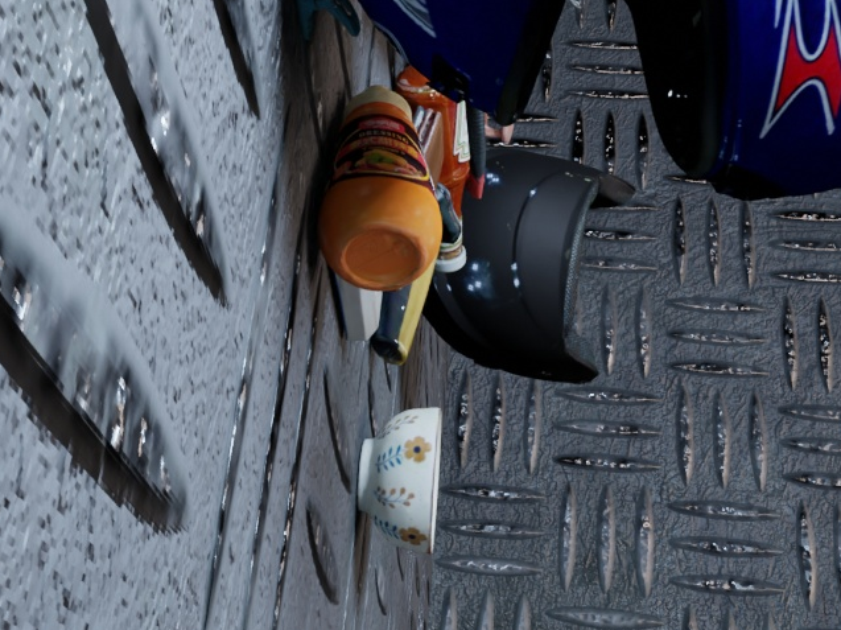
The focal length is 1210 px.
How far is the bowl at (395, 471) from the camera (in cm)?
96.1
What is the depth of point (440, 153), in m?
1.05
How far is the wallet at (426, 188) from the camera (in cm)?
92.4
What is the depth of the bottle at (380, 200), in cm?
68.2
